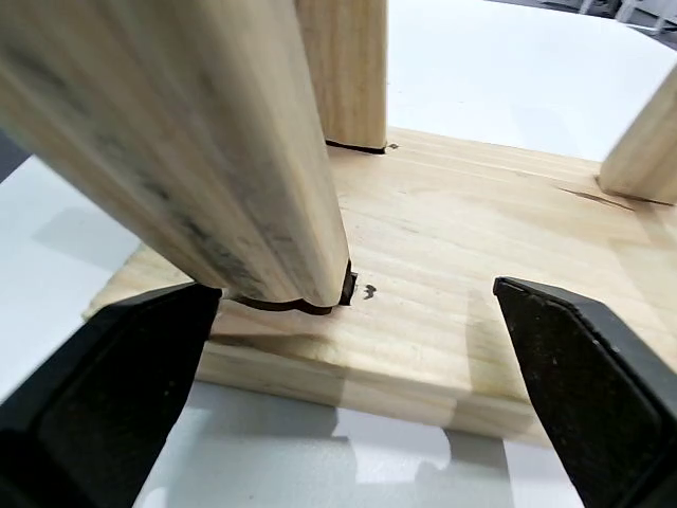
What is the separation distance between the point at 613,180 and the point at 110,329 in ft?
0.702

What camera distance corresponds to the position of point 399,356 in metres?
0.092

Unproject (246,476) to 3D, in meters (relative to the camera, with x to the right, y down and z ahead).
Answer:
(-0.031, 0.063, 0.097)

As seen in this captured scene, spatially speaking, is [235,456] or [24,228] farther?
[24,228]

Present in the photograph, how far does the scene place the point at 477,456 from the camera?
10.5cm

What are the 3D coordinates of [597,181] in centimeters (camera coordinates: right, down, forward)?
(12.8, -4.6, 16.7)

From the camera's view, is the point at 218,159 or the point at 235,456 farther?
the point at 235,456

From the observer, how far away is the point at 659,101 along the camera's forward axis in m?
0.137

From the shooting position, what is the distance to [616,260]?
12.4 centimetres

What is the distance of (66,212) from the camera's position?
0.159 metres

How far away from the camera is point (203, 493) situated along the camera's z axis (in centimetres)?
9.1

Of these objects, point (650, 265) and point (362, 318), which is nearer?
point (362, 318)

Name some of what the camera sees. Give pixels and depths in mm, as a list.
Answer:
- seat board (476, 266): 117 mm

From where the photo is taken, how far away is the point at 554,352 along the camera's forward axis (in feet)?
0.232

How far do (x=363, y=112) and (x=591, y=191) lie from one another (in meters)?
0.121

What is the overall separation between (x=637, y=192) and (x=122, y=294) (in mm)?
229

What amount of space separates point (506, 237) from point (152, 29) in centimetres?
12.7

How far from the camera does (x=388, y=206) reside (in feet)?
0.444
